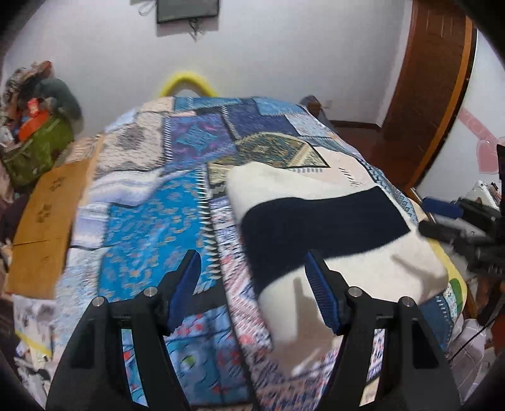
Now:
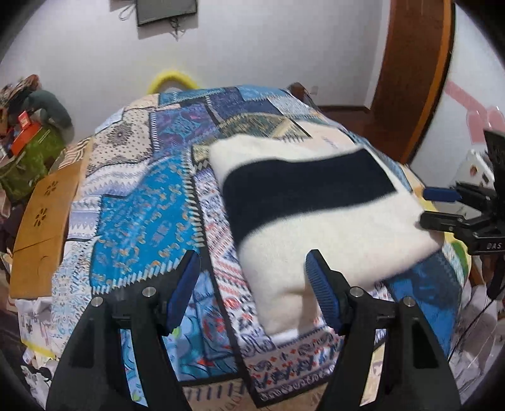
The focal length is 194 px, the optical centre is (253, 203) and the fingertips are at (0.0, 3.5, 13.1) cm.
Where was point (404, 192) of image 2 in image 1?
[415, 233]
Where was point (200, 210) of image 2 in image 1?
[216, 240]
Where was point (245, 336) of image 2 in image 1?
[258, 370]
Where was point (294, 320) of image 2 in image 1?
[304, 357]
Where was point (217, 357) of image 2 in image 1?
[231, 386]
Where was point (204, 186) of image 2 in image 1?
[220, 214]
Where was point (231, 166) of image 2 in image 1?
[250, 200]
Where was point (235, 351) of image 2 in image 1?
[248, 382]
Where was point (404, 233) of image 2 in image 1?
[411, 278]
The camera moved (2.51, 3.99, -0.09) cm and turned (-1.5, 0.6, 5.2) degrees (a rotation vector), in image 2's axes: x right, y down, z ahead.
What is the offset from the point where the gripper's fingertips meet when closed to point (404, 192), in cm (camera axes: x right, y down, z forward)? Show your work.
Same point in image 1: (415, 233)
Lens distortion: too large to triangulate
Depth by eye ≈ 18.7 cm
Right of the camera ≈ 18.7 cm
Down from the camera ≈ -1.4 cm
From the fingertips = (right, down, depth) - fingertips = (18.7, -1.4, 18.7) - (0.0, 3.5, 13.1) = (18.7, -4.9, 5.6) cm
Between the fingers? no
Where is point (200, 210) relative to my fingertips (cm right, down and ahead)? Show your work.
Same point in image 1: (216, 240)
Lens distortion: small
Corrected for the turn = (216, 240) rotated by (1.5, -0.6, -5.2) degrees = (217, 238)
Shift in y = 238 - 210 = 28 px
Pixels from centre = 238 - 203 = 35 px
Depth = (focal length * move down - pixels from centre * move ahead) / shift = (194 * 3.99 - 35 * (-0.09)) / 28 = (774.06 - (-3.15)) / 28 = 777.21 / 28 = 27.8 cm
Right of the camera ≈ -7.9 cm
Down from the camera ≈ 1.0 cm
From the fingertips = (right, down, depth) - fingertips = (-7.9, 1.0, 27.8) - (0.0, 3.5, 13.1) = (-7.9, -2.5, 14.7) cm
Between the fingers? no
